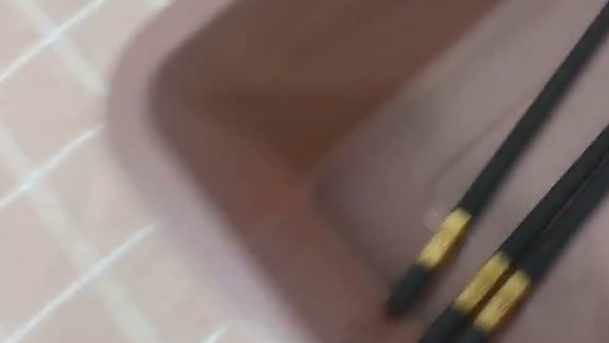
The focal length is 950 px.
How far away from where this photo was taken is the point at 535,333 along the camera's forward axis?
0.282 metres

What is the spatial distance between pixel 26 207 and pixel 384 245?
12.6cm

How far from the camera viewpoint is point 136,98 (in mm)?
253

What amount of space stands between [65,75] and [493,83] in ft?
0.507

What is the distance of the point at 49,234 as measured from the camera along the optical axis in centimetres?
33.2

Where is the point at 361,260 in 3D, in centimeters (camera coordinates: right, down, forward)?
(1.8, 2.8, 30.2)

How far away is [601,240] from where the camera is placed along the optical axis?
285 mm

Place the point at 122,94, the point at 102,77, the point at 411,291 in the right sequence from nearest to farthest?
the point at 122,94 < the point at 411,291 < the point at 102,77

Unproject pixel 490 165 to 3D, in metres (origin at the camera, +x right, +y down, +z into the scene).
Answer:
(0.059, -0.002, 0.299)

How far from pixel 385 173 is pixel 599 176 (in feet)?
0.221

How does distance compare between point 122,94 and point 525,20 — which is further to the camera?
point 525,20

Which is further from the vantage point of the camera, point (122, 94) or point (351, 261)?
point (351, 261)

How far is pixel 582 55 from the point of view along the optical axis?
304mm

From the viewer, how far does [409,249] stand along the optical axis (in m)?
0.298

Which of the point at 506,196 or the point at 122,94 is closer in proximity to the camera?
the point at 122,94

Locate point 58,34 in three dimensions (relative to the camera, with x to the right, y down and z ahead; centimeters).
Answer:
(-9.1, -5.1, 35.8)

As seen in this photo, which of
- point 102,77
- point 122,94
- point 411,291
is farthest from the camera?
point 102,77

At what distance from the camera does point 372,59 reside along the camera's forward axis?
0.993ft

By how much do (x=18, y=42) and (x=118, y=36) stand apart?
0.040 meters

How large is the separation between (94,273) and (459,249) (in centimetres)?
12.1

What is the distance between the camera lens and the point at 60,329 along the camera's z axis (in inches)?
12.56

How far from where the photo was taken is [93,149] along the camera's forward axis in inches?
13.32

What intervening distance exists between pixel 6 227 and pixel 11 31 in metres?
0.077
